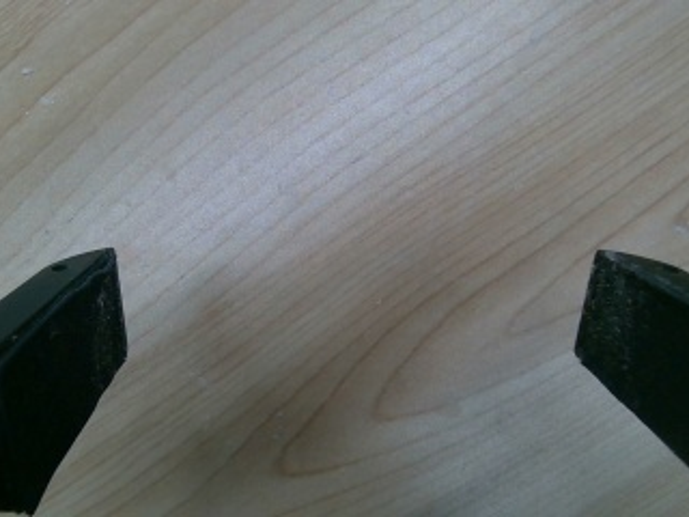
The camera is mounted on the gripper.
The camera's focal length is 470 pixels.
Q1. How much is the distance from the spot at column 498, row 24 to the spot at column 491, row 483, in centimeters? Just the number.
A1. 11.5

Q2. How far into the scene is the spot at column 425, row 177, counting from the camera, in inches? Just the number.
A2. 4.7

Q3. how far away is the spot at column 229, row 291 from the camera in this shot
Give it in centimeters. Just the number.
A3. 11.7

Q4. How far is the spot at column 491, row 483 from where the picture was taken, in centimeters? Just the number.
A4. 11.8

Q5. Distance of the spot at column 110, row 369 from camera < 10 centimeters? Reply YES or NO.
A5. YES

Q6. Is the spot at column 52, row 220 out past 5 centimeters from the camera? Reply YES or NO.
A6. YES

